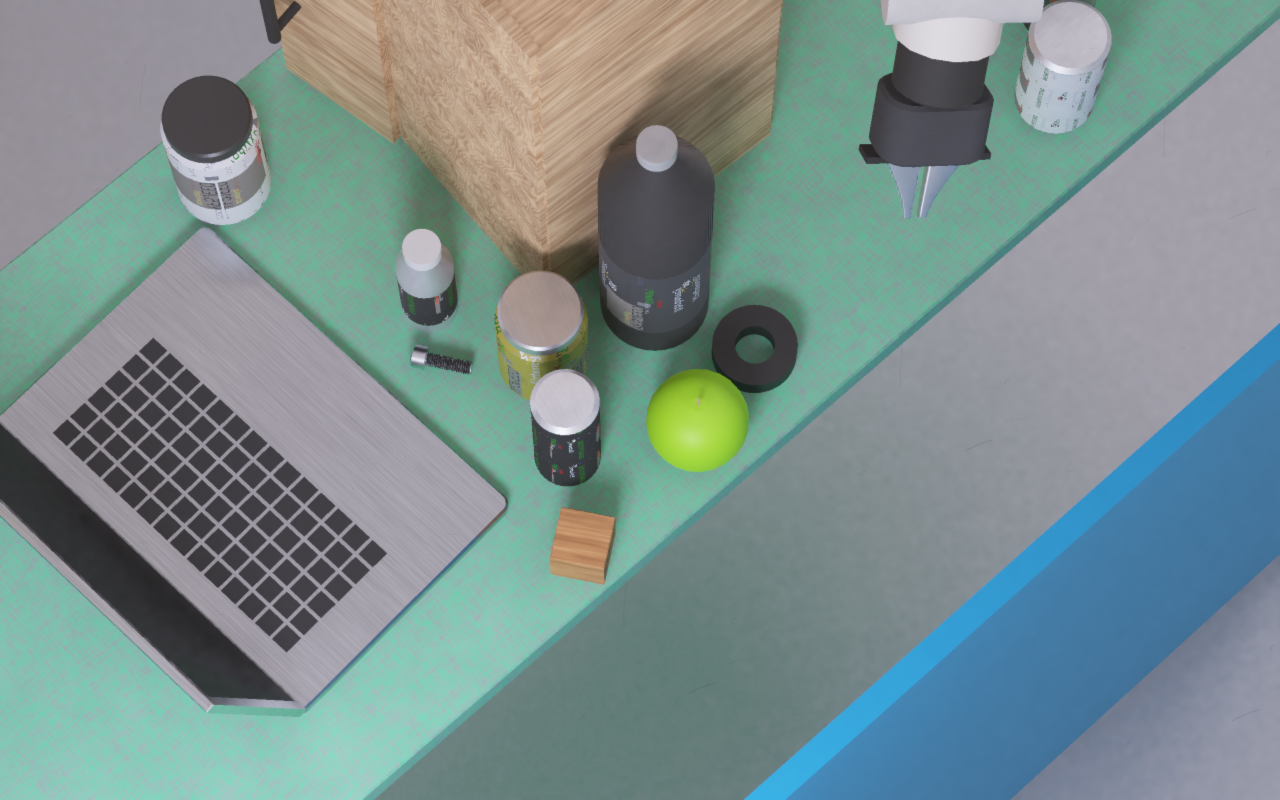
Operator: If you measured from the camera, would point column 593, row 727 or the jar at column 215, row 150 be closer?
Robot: jar at column 215, row 150
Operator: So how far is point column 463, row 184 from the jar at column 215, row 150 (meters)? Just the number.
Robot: 0.2
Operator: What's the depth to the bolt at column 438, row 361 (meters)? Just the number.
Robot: 2.9
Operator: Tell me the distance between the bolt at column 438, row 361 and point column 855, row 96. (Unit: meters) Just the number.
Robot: 0.4
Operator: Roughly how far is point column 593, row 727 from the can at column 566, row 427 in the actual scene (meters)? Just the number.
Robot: 1.0
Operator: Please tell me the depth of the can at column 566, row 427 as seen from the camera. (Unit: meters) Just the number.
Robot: 2.7
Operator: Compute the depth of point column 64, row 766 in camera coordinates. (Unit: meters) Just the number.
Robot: 2.8
